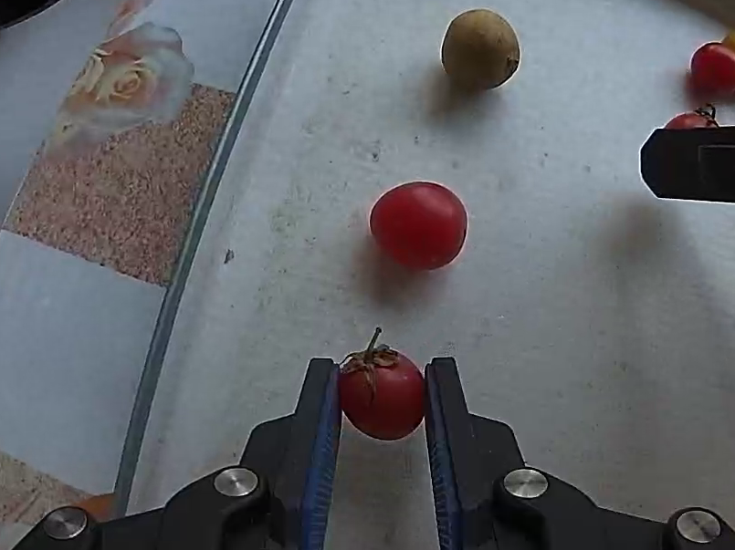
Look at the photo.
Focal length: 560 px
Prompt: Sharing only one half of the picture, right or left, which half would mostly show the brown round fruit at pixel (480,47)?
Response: right

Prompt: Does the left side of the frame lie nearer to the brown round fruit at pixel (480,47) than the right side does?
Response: no

